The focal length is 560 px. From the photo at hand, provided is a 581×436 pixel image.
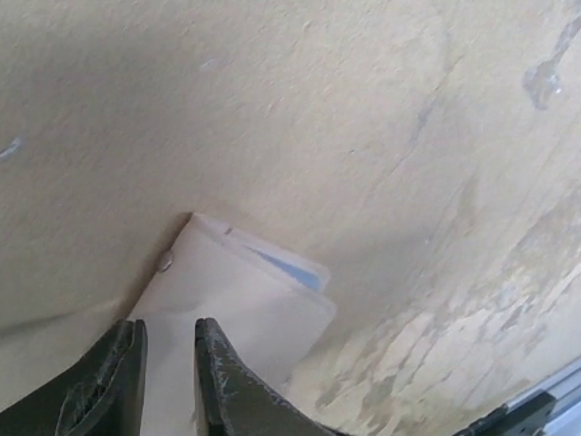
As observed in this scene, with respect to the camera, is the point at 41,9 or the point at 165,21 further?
the point at 165,21

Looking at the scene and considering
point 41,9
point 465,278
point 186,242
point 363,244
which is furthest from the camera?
point 465,278

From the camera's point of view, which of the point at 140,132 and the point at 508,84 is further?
the point at 508,84

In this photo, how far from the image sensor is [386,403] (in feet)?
1.021

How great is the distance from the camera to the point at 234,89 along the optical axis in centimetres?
15.4

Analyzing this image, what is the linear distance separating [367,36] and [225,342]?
0.109 m

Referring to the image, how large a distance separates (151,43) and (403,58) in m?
0.097

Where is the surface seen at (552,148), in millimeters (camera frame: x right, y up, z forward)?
(129, 34, 306)

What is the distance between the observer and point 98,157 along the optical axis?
0.439 feet

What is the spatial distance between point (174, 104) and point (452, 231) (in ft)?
0.557

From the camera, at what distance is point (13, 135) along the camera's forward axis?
117 millimetres

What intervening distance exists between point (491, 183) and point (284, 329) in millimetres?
143

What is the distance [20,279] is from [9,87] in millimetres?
48

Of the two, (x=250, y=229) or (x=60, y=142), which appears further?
(x=250, y=229)

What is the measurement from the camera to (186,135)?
0.149 m

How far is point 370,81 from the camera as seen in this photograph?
19.1 cm

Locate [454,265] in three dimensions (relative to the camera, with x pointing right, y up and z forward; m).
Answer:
(0.078, -0.023, 0.290)

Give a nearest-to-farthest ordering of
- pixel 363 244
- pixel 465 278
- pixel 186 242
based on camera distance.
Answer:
pixel 186 242
pixel 363 244
pixel 465 278

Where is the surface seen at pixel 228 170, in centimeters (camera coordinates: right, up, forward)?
(-1.9, 1.4, 16.4)

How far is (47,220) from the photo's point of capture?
131 millimetres

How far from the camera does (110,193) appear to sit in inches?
5.50

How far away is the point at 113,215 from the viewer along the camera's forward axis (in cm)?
14.3
